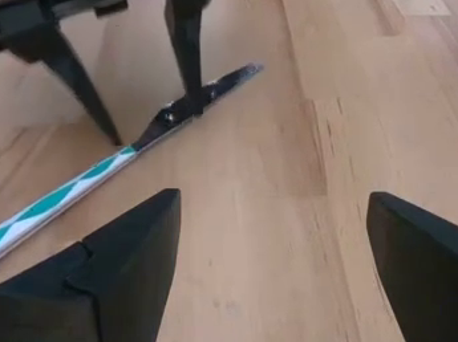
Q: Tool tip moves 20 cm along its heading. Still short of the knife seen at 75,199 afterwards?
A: no
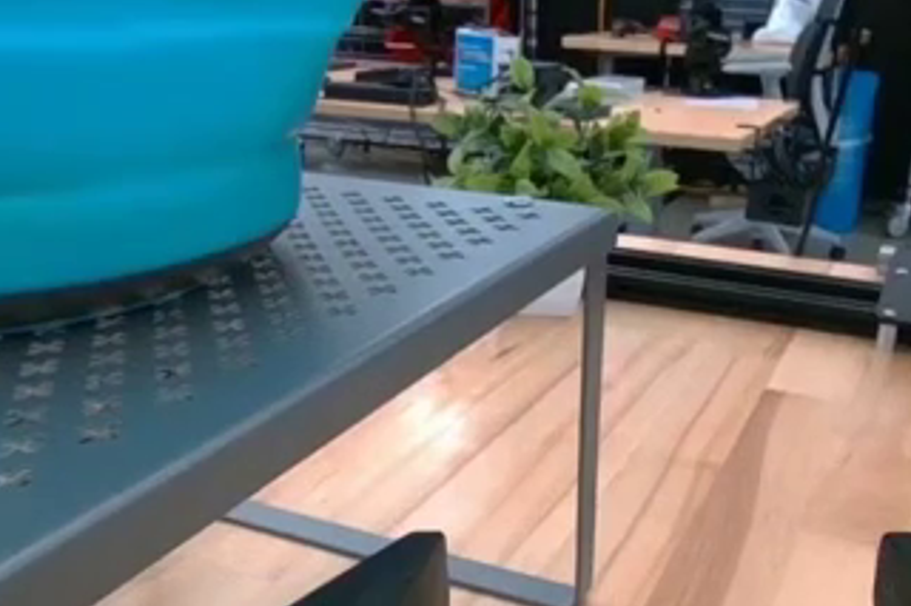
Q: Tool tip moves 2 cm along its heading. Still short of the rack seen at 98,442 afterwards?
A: yes
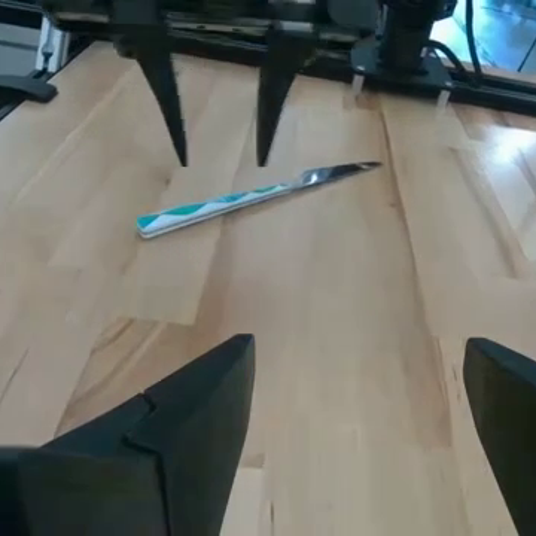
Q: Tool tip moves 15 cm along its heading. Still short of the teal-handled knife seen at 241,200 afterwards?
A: yes
